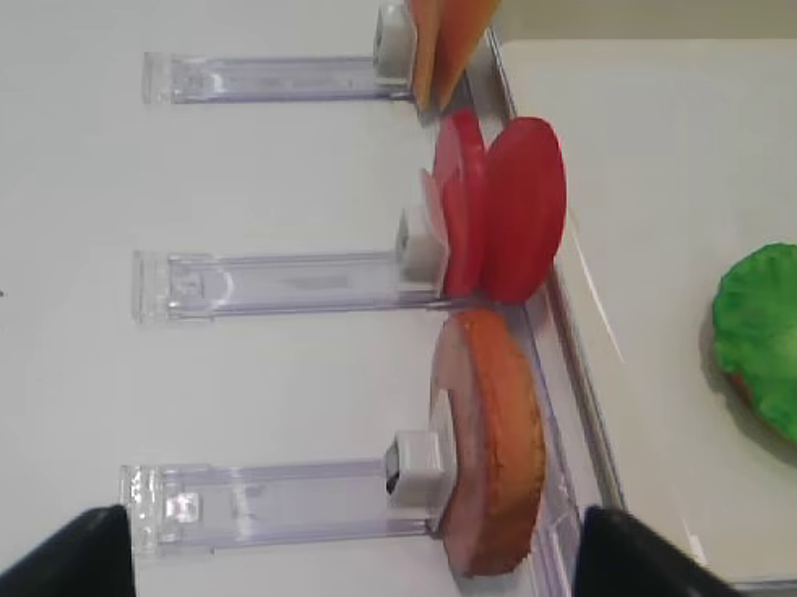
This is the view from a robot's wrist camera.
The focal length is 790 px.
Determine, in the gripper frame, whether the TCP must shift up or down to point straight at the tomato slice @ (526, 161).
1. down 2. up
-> 2
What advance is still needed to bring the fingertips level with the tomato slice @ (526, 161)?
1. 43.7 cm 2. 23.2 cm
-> 2
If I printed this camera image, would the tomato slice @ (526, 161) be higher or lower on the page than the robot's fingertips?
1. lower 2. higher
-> 2
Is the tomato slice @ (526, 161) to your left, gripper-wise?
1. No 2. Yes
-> 1
